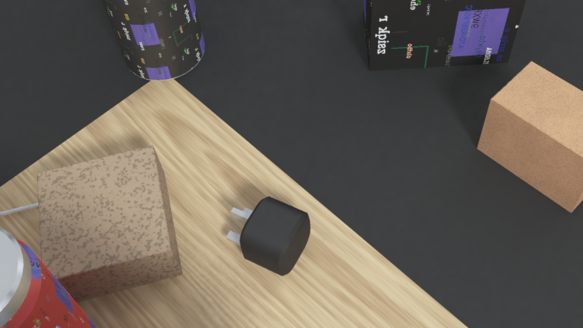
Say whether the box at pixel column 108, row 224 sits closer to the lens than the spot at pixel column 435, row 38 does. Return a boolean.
True
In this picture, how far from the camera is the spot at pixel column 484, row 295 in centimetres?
The distance between the lens and the spot at pixel column 484, row 295 is 47.7 cm.
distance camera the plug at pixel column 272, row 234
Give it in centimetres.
From the lens, the plug at pixel column 272, row 234 is about 46.5 cm away.
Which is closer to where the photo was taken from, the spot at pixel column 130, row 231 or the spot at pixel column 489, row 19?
When the spot at pixel column 130, row 231 and the spot at pixel column 489, row 19 are compared by distance to the camera, the closer is the spot at pixel column 130, row 231.
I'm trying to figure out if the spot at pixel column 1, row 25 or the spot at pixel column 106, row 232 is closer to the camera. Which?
In the depth comparison of the spot at pixel column 1, row 25 and the spot at pixel column 106, row 232, the closer one is the spot at pixel column 106, row 232.
